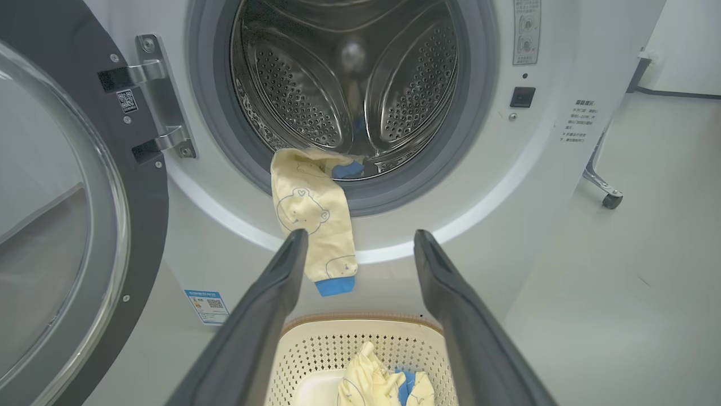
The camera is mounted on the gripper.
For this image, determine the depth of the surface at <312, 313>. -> 20.0 inches.
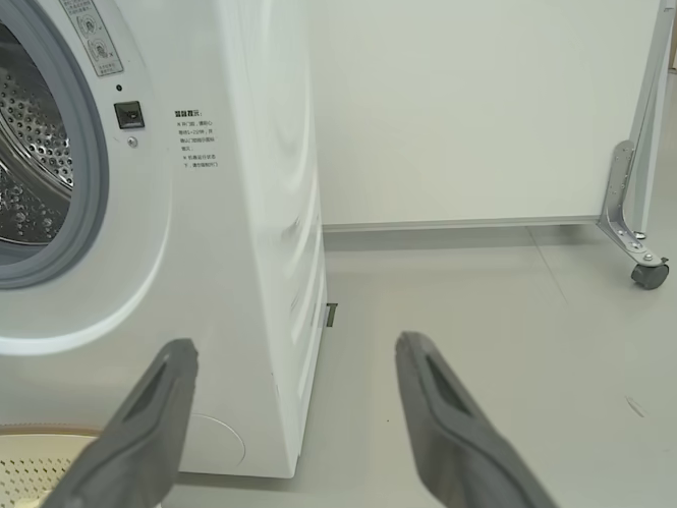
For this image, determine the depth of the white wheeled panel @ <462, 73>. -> 39.1 inches.
